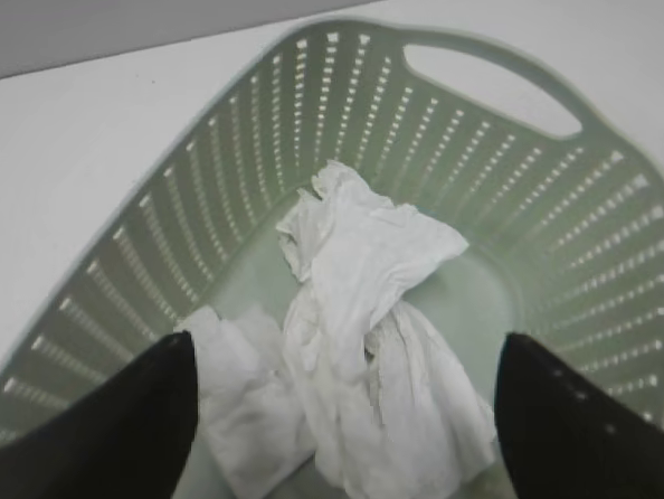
From the lens, the spot at pixel (204, 77) is about twenty-nine centimetres away.
Depth-wise, of the spot at pixel (234, 380) and the spot at pixel (174, 398), the nearer is the spot at pixel (174, 398).
Comparing the spot at pixel (95, 40) and the spot at pixel (581, 16), the smaller distance from the camera belongs to the spot at pixel (95, 40).
The spot at pixel (519, 104) lies at roughly thirty centimetres from the camera.
From the lens, the spot at pixel (586, 421) is about eight centimetres away.
The vector from the spot at pixel (519, 104) to the spot at pixel (586, 421) has a length of twenty-five centimetres.
